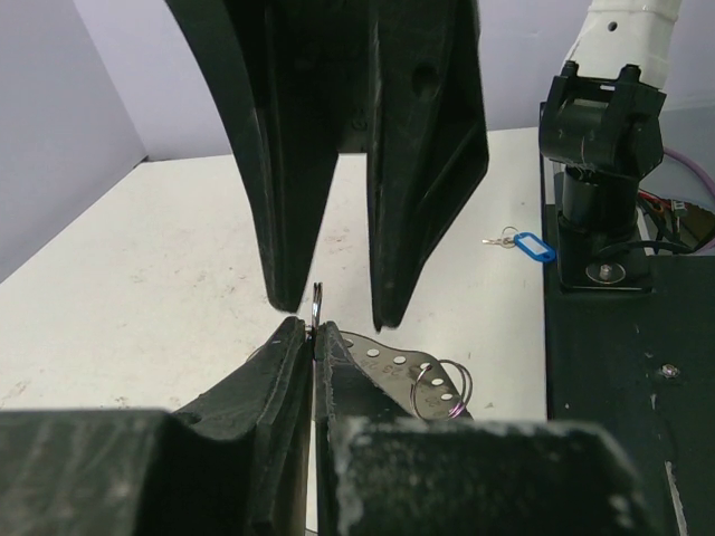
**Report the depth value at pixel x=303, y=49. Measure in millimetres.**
169

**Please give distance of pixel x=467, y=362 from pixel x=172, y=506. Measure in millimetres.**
372

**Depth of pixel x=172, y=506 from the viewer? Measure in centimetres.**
4

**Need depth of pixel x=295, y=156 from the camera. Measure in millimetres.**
179

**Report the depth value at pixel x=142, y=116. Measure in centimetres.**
91

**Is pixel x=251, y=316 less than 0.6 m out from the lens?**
Yep

